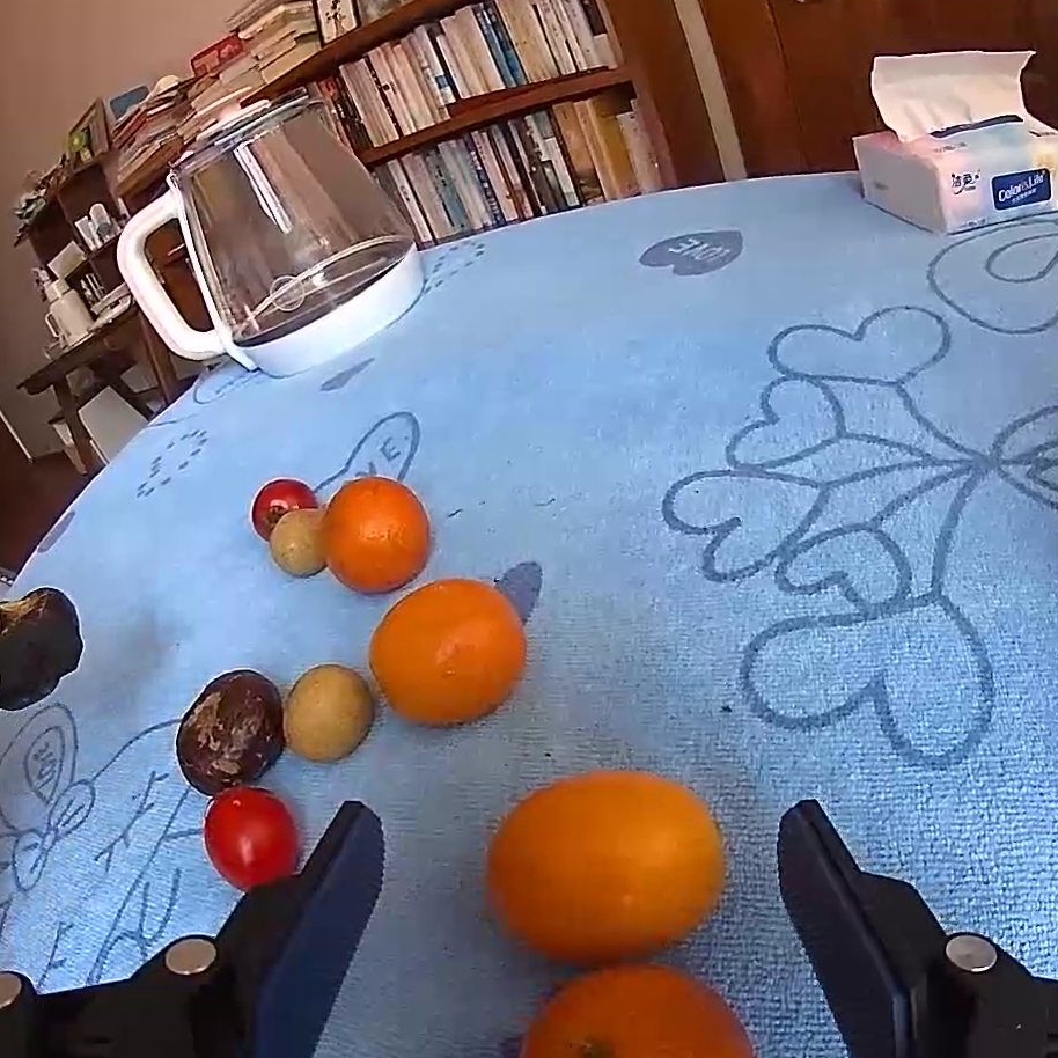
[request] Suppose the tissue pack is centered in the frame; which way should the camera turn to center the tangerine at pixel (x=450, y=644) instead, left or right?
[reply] left
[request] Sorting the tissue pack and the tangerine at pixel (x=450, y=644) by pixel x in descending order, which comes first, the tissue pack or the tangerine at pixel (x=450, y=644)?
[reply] the tissue pack
